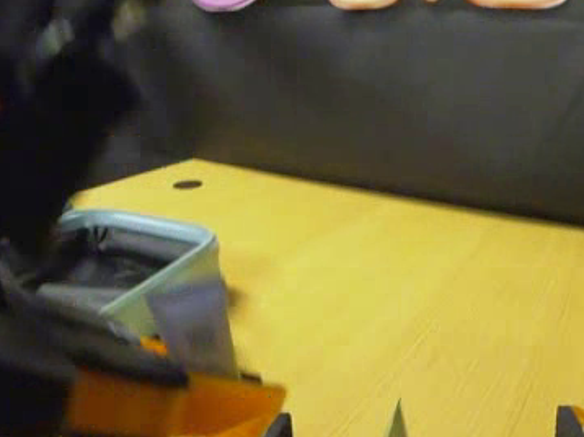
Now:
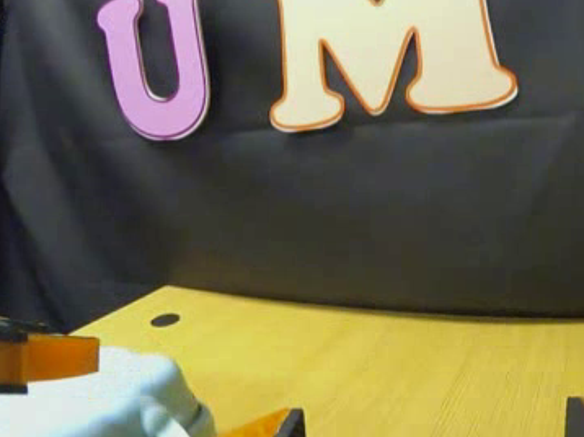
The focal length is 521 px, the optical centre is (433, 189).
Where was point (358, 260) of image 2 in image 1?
[389, 141]
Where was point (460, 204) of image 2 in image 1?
[497, 95]
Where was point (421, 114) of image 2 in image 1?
[474, 6]
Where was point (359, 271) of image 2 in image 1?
[388, 153]
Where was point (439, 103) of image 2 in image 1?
out of view
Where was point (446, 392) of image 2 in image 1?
[452, 264]
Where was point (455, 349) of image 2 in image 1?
[468, 233]
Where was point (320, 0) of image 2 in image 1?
out of view
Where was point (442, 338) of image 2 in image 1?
[457, 223]
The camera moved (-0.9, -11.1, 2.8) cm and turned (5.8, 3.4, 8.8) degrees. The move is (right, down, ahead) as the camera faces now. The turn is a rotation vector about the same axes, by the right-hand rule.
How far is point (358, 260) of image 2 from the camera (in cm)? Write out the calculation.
In image 1: (389, 141)
Lens distortion: too large to triangulate
Depth ≈ 79.3 cm
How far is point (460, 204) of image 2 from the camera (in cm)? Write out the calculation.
In image 1: (497, 95)
Lens distortion: too large to triangulate
Depth ≈ 73.1 cm
